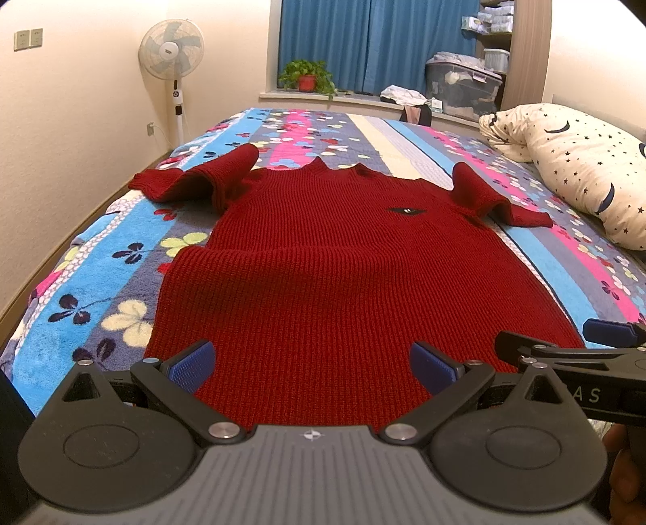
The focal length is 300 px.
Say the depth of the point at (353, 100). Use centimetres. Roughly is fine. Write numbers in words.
Two hundred two centimetres
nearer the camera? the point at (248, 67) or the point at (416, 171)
The point at (416, 171)
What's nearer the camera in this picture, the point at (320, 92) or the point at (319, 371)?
The point at (319, 371)
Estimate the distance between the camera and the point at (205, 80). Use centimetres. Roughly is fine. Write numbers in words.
One hundred seventy-nine centimetres
